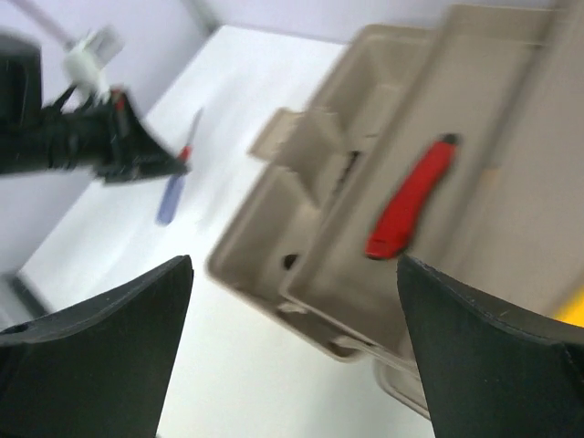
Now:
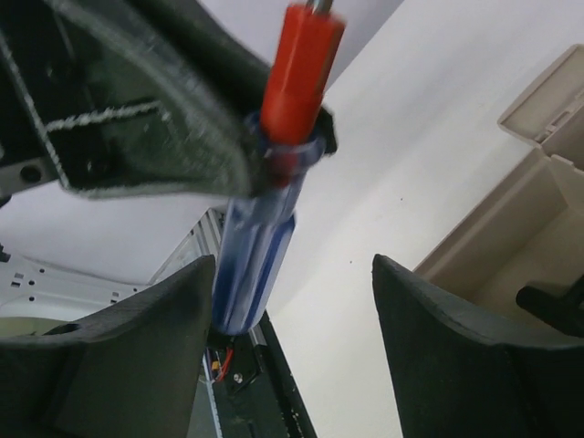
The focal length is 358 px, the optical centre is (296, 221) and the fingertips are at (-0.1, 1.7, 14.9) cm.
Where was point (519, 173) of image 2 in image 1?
[262, 183]
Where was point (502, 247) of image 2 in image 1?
[268, 233]
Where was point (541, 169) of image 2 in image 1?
[275, 179]
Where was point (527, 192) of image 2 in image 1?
[271, 193]
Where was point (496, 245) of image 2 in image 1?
[264, 231]
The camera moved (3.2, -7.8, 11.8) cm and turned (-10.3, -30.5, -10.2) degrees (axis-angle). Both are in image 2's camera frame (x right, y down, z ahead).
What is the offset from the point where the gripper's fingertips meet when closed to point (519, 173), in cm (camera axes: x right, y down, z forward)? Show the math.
Match in image 1: (262, 183)
Lens distortion: small
Corrected for the turn = (262, 183) rotated by (10.3, 30.5, 10.2) degrees = (481, 119)
Disparity in y = 119 − 173 = -54 px
Pixels from centre = 119 − 221 = -102 px
Depth = (focal length × move down − pixels from centre × move ahead) ÷ disparity = (358 × (-7.8) − (-102) × 11.8) ÷ (-54) = (-2792.4 − (-1203.6)) ÷ (-54) = -1588.8 ÷ (-54) = 29.4 cm
Right of the camera ≈ 18.6 cm
Down from the camera ≈ -4.0 cm
Offset = (right, down, depth) − fingertips = (18.6, -4.0, 29.4) − (-0.1, 1.7, 14.9) = (18.7, -5.7, 14.5) cm
Between the fingers? no
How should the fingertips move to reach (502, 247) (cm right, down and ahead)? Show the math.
Match in image 1: (268, 233)
Lens distortion: small
Corrected for the turn = (268, 233) rotated by (10.3, 30.5, 10.2) degrees = (476, 178)
Disparity in y = 178 − 247 = -69 px
Pixels from centre = 178 − 221 = -43 px
Depth = (focal length × move down − pixels from centre × move ahead) ÷ disparity = (358 × (-7.8) − (-43) × 11.8) ÷ (-69) = (-2792.4 − (-507.4)) ÷ (-69) = -2285 ÷ (-69) = 33.1 cm
Right of the camera ≈ 19.3 cm
Down from the camera ≈ 2.4 cm
Offset = (right, down, depth) − fingertips = (19.3, 2.4, 33.1) − (-0.1, 1.7, 14.9) = (19.4, 0.7, 18.2) cm
Between the fingers? no
